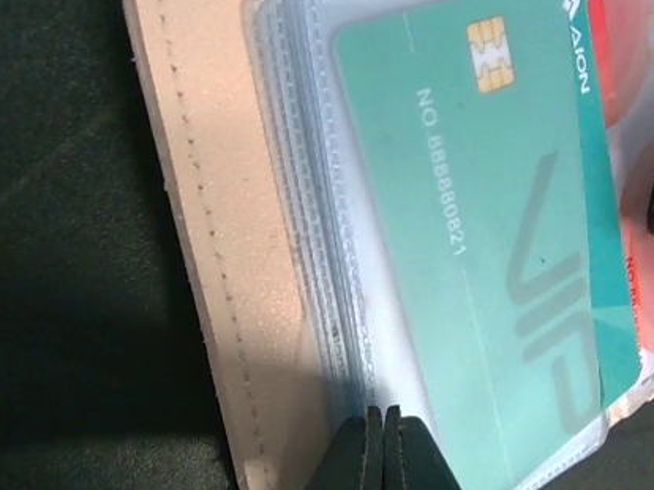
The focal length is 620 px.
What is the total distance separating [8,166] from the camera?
75mm

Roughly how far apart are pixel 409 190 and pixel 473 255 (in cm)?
1.7

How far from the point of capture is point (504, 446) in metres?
0.11

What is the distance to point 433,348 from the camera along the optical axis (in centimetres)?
9.8

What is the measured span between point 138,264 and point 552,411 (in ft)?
0.26

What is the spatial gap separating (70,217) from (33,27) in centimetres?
2.3

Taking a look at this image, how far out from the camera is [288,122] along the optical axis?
0.09 meters

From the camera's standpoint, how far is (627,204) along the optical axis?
0.413 ft

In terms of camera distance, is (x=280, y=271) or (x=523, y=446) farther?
(x=523, y=446)

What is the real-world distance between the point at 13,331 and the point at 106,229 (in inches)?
0.63

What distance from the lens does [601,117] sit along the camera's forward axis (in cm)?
11.3

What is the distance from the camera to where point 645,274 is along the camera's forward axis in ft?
0.43

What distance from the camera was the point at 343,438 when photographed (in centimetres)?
8.2

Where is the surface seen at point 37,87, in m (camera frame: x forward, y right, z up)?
(0.076, -0.034, 0.019)

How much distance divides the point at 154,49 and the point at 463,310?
0.06 meters

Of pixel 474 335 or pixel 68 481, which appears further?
pixel 474 335

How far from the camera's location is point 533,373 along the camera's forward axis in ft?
0.36

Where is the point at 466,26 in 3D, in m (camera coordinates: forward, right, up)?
(0.094, 0.022, 0.034)

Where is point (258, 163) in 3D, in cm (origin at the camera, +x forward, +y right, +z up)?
(8.5, -0.9, 1.1)

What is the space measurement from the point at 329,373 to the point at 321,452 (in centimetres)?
1.2
